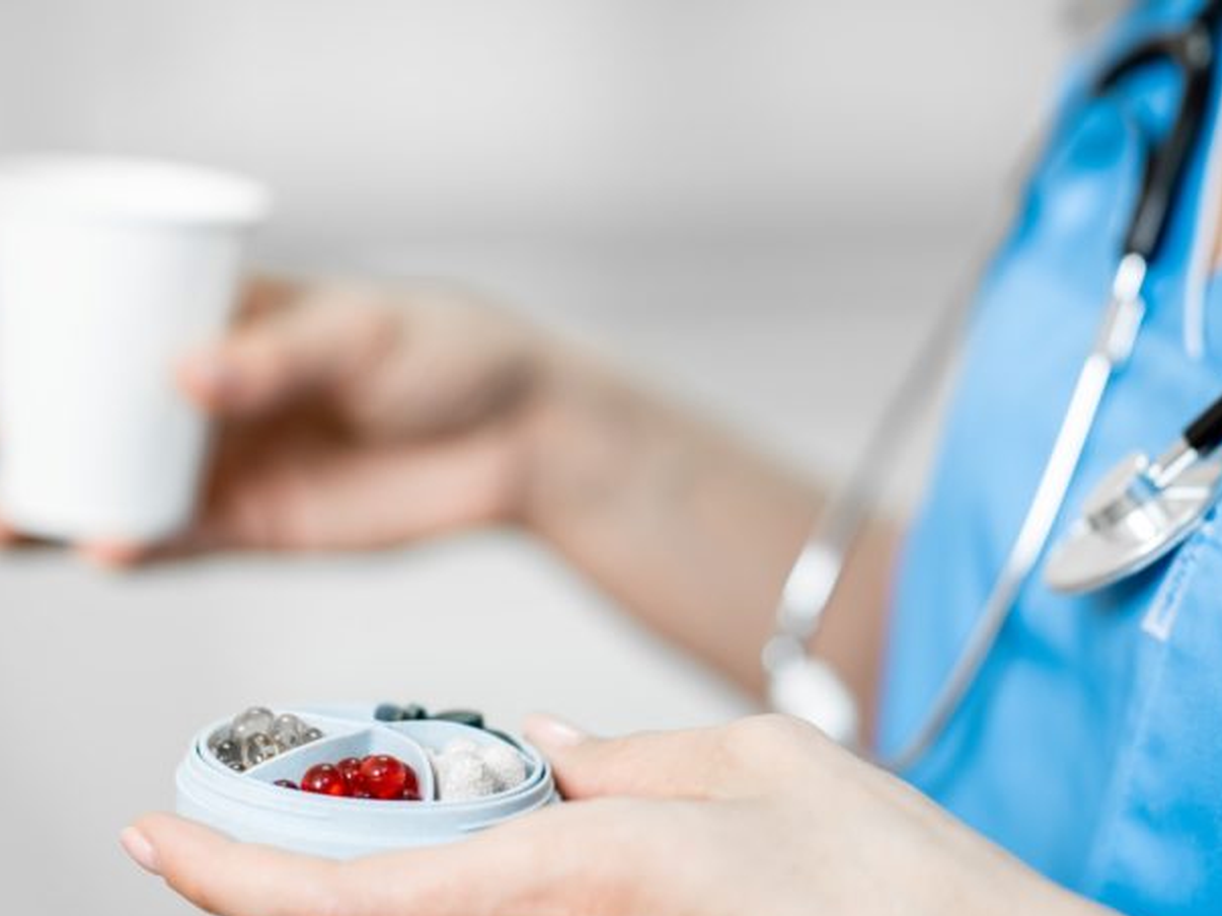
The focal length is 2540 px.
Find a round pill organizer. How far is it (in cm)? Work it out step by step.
Pixel: (335, 813)
Edges: (177, 789), (554, 785)
Size in pixels = √((554 - 177)² + (789 - 785)²) = 377 px
Physical size ≈ 6.7 cm
Depth = focal length · physical size / size in pixels = 2540 · 6.7 / 377 = 45.1 cm
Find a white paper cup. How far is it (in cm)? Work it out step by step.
Pixel: (102, 333)
Edges: (82, 536), (114, 159)
Size in pixels = √((114 - 82)² + (536 - 159)²) = 378 px
Physical size ≈ 9.9 cm
Depth = focal length · physical size / size in pixels = 2540 · 9.9 / 378 = 66.5 cm
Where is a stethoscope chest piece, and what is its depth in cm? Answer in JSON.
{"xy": [1137, 517], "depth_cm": 52.1}
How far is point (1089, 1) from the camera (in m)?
0.703
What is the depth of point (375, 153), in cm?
97.6
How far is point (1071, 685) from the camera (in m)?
0.569
